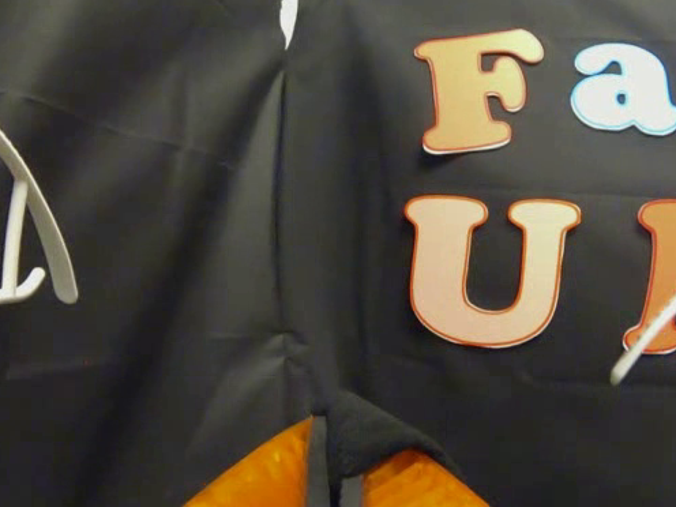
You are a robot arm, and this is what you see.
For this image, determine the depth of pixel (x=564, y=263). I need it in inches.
27.0

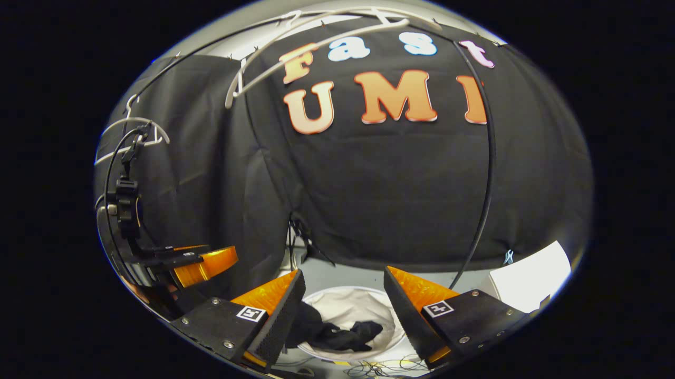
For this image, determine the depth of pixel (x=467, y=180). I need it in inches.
26.3

